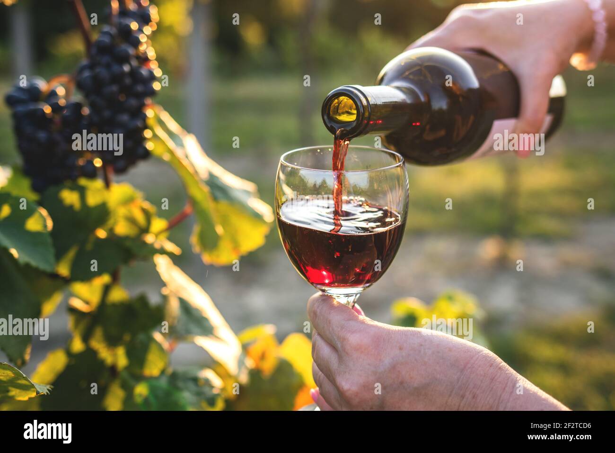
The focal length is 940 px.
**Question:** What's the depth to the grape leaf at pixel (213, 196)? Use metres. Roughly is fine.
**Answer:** 0.62 metres

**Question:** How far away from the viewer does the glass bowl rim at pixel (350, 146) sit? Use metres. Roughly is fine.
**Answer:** 0.58 metres

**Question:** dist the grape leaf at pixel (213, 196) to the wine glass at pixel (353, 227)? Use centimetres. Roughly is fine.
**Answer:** 11 centimetres

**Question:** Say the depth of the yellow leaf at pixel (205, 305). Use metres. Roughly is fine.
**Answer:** 0.64 metres

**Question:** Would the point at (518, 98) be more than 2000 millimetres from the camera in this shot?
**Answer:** no

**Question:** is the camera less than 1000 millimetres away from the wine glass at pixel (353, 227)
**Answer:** yes

